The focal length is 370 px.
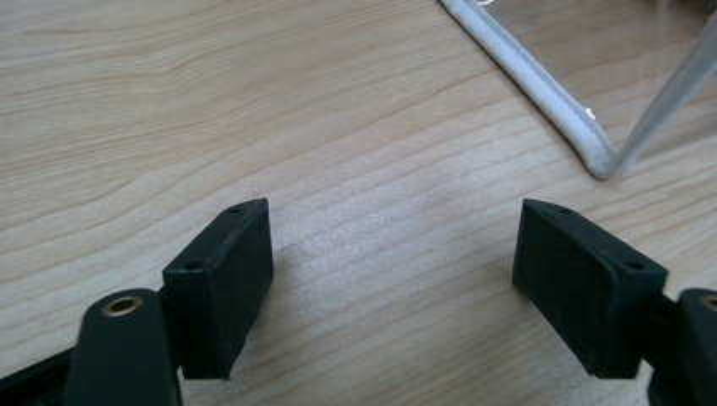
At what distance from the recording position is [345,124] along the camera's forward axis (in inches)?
5.40

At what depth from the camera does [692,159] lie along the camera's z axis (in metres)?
0.128

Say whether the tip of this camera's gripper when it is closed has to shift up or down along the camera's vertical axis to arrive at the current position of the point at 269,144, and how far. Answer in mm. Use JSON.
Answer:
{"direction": "up", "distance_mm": 29}

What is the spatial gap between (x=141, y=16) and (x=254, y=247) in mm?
148

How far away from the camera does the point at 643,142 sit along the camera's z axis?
4.42 inches

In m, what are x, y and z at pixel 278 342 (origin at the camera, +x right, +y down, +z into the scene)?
(-0.023, 0.039, 0.102)

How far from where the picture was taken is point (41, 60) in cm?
15.3

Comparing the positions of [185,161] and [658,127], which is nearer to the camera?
[658,127]

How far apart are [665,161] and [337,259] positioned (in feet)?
0.390

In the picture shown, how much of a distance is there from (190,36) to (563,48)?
16.1 cm

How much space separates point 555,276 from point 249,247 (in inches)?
2.57

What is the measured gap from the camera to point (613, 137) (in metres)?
0.132

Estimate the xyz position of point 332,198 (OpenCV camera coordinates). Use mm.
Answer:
(-9, -2, 123)

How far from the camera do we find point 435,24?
16.3 centimetres

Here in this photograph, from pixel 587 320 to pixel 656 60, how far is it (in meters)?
0.142

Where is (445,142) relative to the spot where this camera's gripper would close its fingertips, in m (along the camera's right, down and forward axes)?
(0.022, -0.029, 0.019)

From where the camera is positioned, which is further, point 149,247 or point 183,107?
point 183,107

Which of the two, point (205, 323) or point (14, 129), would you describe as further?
point (14, 129)

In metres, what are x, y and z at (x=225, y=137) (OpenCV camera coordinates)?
(-0.049, -0.024, 0.134)

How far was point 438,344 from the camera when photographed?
0.335 feet

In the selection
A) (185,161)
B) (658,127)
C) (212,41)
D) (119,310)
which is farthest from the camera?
(212,41)

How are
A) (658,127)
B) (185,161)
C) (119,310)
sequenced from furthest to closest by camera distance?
(185,161) → (658,127) → (119,310)

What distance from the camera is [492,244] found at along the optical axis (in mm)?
115

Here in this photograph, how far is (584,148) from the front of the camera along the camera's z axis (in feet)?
0.416

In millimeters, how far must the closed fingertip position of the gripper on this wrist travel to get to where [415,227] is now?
10

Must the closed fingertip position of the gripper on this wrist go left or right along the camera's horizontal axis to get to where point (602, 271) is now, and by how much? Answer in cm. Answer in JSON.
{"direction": "right", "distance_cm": 3.3}

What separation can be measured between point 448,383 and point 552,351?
30mm
